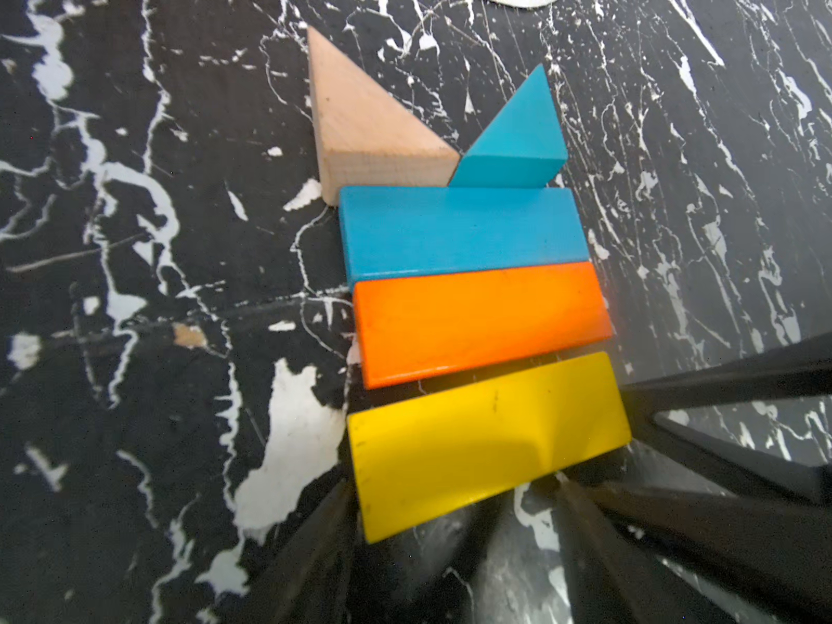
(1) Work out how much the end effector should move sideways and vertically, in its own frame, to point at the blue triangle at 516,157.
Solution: 1.9 centimetres right and 7.6 centimetres up
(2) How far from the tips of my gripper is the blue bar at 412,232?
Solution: 7.5 centimetres
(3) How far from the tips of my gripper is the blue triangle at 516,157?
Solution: 9.9 centimetres
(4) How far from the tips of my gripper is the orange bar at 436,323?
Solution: 4.7 centimetres
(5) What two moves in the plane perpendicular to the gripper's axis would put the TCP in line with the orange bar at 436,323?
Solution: 0.7 centimetres left and 3.5 centimetres up
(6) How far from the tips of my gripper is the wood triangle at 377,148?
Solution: 9.4 centimetres
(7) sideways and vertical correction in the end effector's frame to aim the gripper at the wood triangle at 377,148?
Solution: 2.3 centimetres left and 8.0 centimetres up
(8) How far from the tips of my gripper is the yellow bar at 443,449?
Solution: 2.1 centimetres
